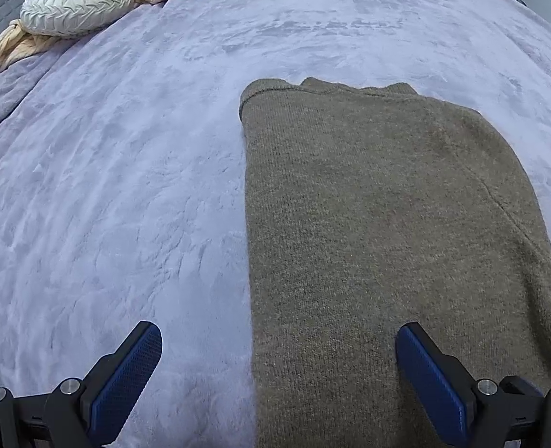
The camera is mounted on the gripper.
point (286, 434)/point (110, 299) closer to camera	point (286, 434)
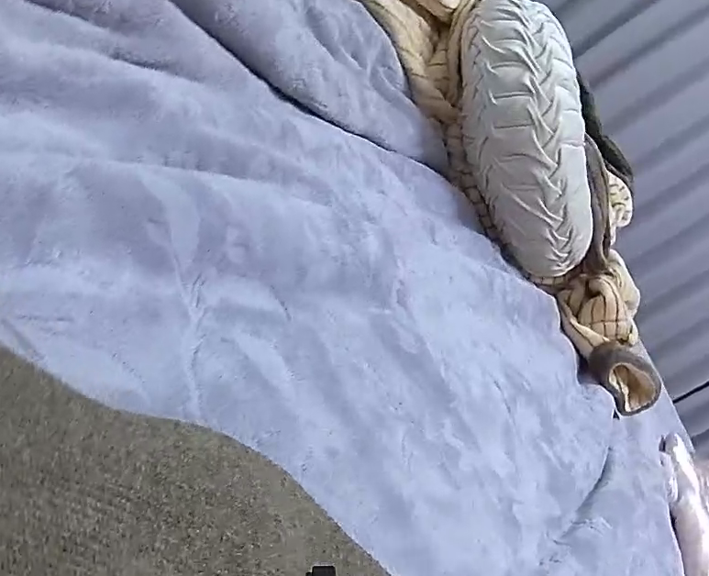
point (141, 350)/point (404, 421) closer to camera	point (141, 350)
